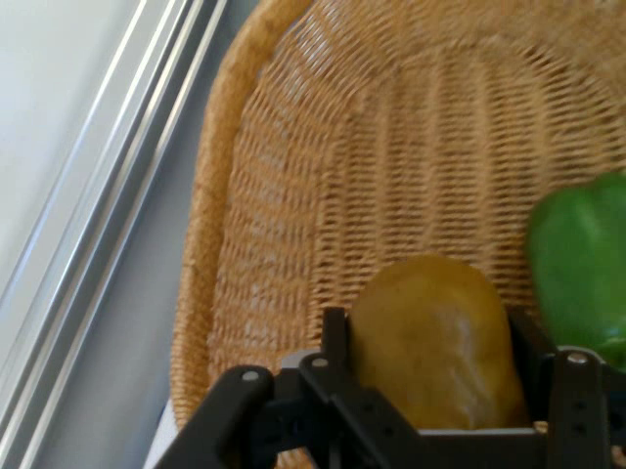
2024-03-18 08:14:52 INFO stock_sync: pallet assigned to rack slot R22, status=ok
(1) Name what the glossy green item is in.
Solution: In a wicker basket
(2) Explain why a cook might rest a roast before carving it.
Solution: Resting a roast helps it keep more of its juices when it is carved.
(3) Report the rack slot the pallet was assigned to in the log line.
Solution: The pallet was assigned to rack slot R22.
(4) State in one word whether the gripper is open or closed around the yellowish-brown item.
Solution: Closed
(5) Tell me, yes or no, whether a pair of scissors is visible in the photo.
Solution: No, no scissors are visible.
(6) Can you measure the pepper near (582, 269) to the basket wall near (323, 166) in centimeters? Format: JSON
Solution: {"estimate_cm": 16.9}
